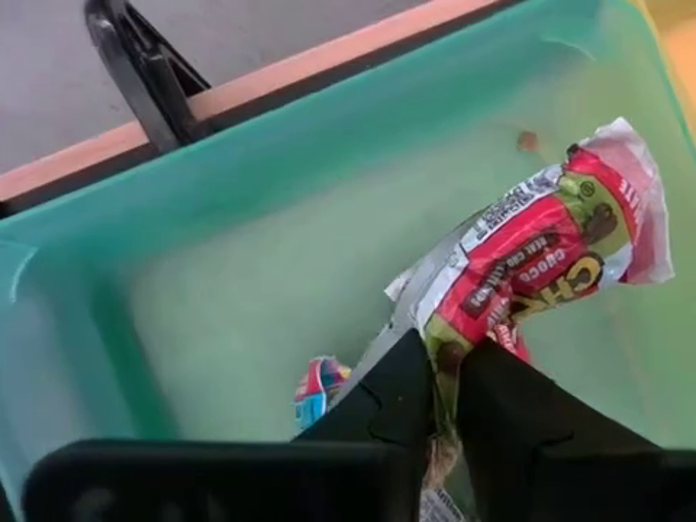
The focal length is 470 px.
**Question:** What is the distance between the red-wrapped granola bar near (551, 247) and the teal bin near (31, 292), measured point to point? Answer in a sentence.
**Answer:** The estimated distance from the teal bin near (31, 292) to the red-wrapped granola bar near (551, 247) is 0.146 metres.

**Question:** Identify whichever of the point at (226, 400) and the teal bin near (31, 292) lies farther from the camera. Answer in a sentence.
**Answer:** Between the point at (226, 400) and the teal bin near (31, 292), the one lying at greater depth is the point at (226, 400).

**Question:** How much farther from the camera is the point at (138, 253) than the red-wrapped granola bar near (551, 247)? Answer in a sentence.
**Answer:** The point at (138, 253) sits deeper in the scene than the red-wrapped granola bar near (551, 247), by 0.091 metres.

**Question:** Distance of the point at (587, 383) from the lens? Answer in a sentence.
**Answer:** The point at (587, 383) appears at a camera distance of 0.171 metres.

